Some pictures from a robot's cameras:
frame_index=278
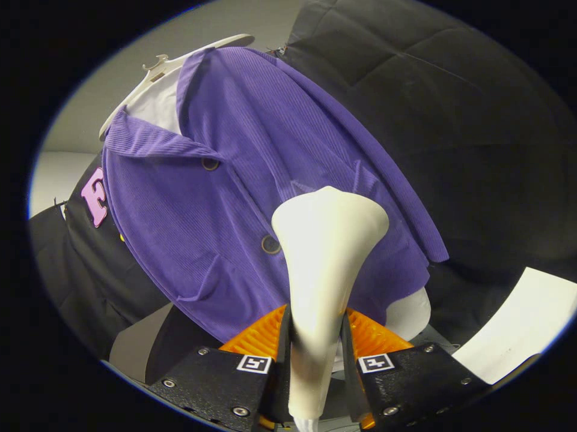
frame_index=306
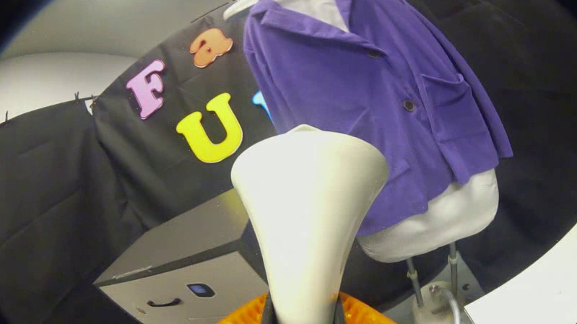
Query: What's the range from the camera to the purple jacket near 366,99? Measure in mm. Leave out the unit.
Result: 388
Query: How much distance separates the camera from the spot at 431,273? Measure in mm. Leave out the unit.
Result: 955
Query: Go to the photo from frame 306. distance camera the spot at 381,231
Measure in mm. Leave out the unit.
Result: 413
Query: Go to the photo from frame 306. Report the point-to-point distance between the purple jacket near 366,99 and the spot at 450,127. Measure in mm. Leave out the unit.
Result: 161
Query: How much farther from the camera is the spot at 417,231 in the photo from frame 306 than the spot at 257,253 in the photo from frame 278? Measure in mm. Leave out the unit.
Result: 196
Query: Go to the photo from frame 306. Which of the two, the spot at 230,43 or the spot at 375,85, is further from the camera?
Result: spot at 230,43
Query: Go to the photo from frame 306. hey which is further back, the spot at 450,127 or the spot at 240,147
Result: spot at 240,147
